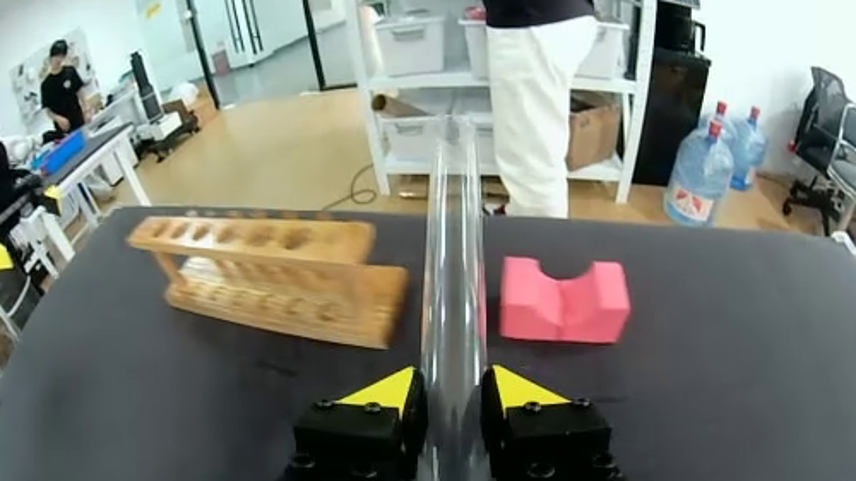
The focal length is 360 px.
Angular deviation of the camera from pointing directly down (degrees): 50
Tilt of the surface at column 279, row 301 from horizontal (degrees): 10
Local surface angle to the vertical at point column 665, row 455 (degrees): 90
